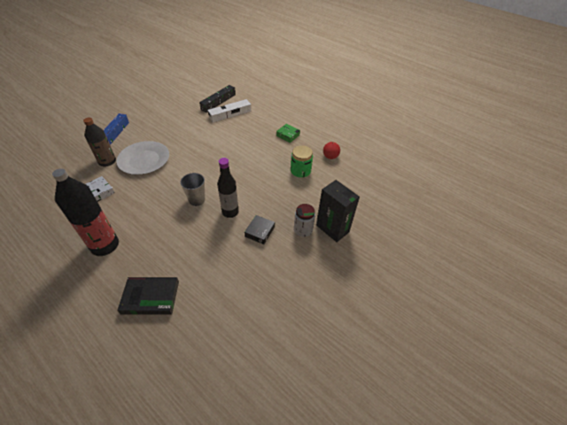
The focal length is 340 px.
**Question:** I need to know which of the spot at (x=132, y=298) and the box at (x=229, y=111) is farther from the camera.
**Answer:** the box at (x=229, y=111)

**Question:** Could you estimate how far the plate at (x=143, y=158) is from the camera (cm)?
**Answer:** 136 centimetres

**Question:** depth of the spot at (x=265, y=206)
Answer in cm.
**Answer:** 122 centimetres

